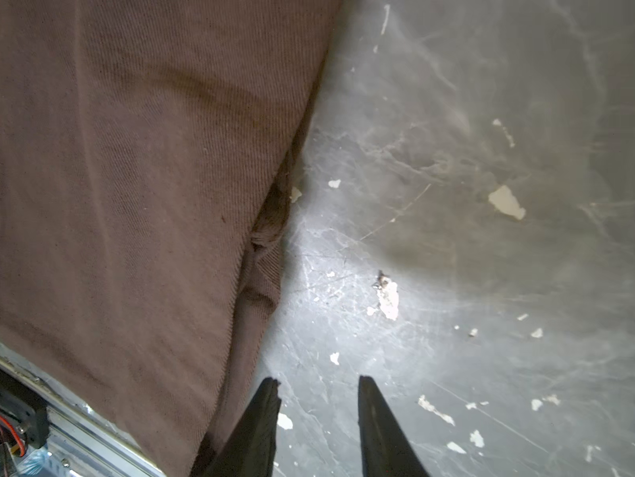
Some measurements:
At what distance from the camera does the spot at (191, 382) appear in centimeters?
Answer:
16.6
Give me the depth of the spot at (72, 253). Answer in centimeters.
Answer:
17.0
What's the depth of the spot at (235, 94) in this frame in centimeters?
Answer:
10.2
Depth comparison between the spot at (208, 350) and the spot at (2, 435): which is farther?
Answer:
spot at (2, 435)
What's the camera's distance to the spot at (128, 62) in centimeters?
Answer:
11.0
